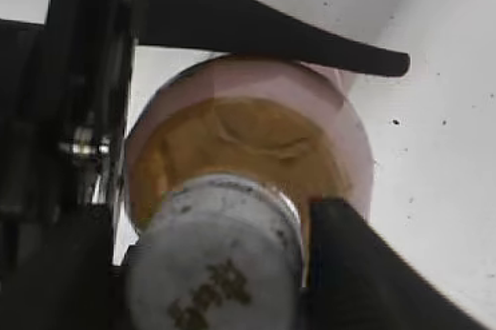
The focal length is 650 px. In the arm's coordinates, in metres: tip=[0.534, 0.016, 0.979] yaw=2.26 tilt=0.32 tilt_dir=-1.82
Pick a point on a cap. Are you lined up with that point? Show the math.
Cap: at (215, 286)
Where the gripper would land: (212, 251)
Error right in the image ≈ 0.004 m
Error up in the image ≈ 0.000 m
Image right, in the arm's axes = (cos(yaw), sin(yaw)) = (cos(2.26), sin(2.26)) = (-0.636, 0.772)
Image up, in the arm's axes = (-sin(yaw), cos(yaw)) = (-0.772, -0.636)
Move = error right × image right + error up × image up = 0.004 × (-0.636, 0.772) + 0.000 × (-0.772, -0.636) = (-0.003, 0.003) m
Goal = tip + move = (0.534, 0.016) + (-0.003, 0.003) = (0.531, 0.019) m
Length of the move = √((-0.003)² + 0.003²) = 0.004 m
Lined up (within 0.02 m)? 0.004 < 0.02, so yes
